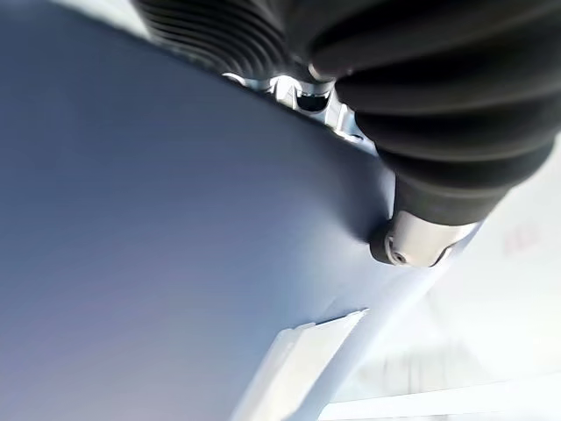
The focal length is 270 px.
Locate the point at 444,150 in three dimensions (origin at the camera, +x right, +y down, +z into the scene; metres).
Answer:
(0.035, -0.017, 0.061)

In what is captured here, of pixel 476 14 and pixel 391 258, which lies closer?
pixel 476 14

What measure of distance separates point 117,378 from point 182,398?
0.036 meters

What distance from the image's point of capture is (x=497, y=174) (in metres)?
0.058

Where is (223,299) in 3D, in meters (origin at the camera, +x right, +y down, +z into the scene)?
(-0.020, 0.023, 0.088)

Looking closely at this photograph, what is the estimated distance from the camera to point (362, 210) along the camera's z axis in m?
0.105

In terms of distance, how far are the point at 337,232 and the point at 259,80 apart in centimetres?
5.8

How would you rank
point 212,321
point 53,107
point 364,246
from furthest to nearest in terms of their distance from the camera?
point 364,246 → point 212,321 → point 53,107

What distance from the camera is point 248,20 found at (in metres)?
0.064

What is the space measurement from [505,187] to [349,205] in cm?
4.6

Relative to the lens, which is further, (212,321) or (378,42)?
(212,321)

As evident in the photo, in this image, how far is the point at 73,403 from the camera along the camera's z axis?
0.070 m

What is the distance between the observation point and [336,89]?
66 mm

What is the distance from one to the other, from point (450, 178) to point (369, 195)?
38mm

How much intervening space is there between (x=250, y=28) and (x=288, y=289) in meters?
0.083

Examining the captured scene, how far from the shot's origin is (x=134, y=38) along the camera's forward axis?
0.135 ft

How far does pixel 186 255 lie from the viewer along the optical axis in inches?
2.72

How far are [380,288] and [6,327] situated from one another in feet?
0.496

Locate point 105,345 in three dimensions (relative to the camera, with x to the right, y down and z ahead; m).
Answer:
(-0.045, 0.029, 0.068)

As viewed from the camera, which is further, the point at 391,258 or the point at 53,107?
the point at 391,258

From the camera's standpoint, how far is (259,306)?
0.331ft

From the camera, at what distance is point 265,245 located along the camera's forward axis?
0.086 m

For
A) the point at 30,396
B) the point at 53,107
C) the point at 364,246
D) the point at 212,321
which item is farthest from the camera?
the point at 364,246
